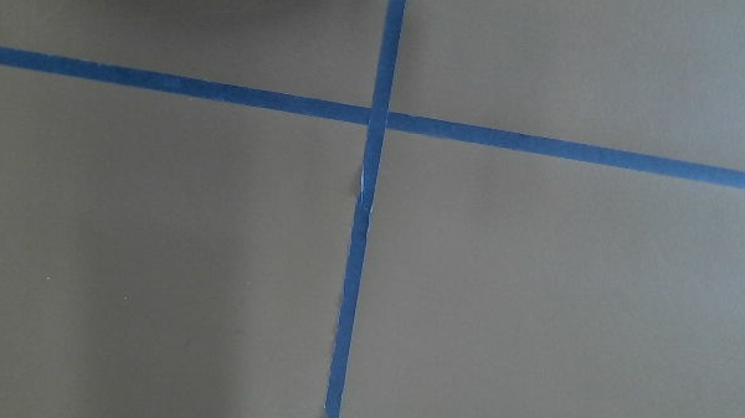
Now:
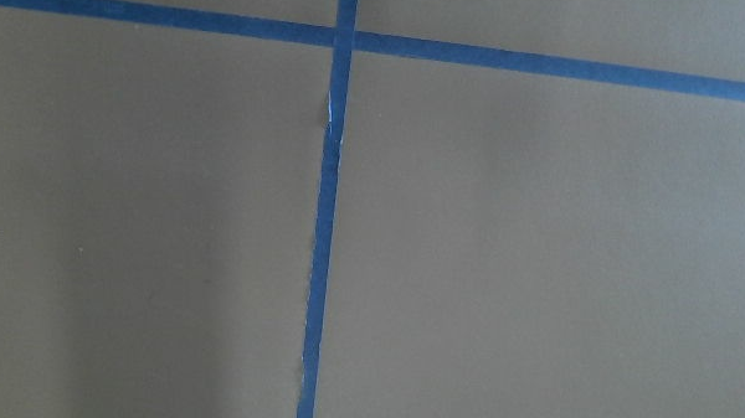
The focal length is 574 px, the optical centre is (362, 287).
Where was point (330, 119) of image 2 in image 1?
[362, 189]
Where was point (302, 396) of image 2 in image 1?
out of view
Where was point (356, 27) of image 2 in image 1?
[390, 109]
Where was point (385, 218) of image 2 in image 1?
[408, 281]
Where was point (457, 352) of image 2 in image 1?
[469, 407]
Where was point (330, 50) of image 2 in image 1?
[365, 127]
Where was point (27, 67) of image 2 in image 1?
[88, 131]
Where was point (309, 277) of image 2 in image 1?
[335, 332]
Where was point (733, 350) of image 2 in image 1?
[725, 414]
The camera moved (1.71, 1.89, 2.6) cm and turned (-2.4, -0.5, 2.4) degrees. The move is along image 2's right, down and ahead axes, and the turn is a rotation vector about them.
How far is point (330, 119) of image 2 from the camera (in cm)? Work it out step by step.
Match in image 1: (362, 189)
Lens distortion: small
Corrected for the turn = (362, 189) rotated by (2.4, 0.5, -2.4) degrees = (362, 164)
Disparity in y = 164 - 119 = 45 px
Pixels from centre = 164 - 287 = -123 px
Depth = (focal length · move down - pixels from centre · move ahead) / disparity = (574 · 1.89 - (-123) · 2.6) / 45 = (1084.86 - (-319.8)) / 45 = 1404.66 / 45 = 31.2 cm
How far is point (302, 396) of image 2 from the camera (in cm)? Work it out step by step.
Match in image 1: out of view, so can't triangulate
Depth by eye ≈ 33.4 cm
